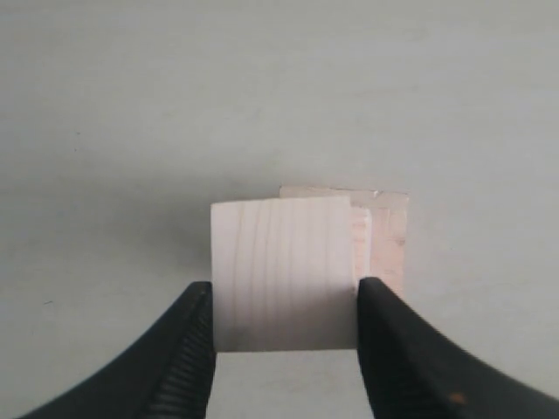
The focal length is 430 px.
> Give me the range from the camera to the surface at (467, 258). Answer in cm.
Around 31.8 cm
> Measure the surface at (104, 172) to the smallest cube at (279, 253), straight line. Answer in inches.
Around 12.3 in
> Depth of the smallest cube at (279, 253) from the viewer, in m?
Around 0.115 m
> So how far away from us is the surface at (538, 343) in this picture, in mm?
Around 305 mm
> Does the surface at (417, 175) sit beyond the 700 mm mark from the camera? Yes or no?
No
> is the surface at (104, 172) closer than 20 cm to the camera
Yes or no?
No
